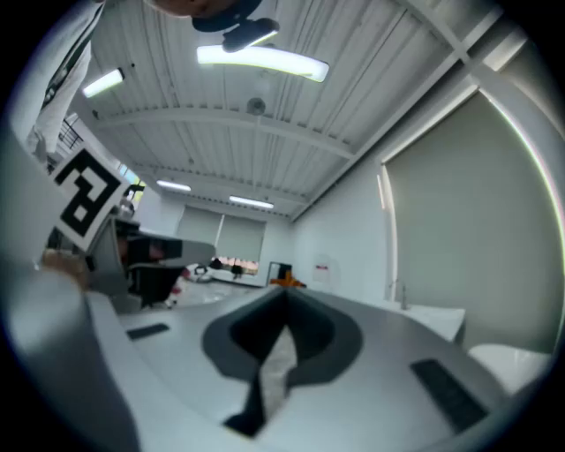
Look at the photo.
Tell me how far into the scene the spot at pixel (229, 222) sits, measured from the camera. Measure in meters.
About 4.915m
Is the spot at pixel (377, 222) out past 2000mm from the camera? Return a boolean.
False
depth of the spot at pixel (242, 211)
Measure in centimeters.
About 507.8cm
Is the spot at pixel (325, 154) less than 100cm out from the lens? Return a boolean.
False
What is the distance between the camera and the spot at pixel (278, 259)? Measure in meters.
About 4.888m
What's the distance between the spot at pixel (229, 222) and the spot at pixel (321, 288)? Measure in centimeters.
About 418.7cm
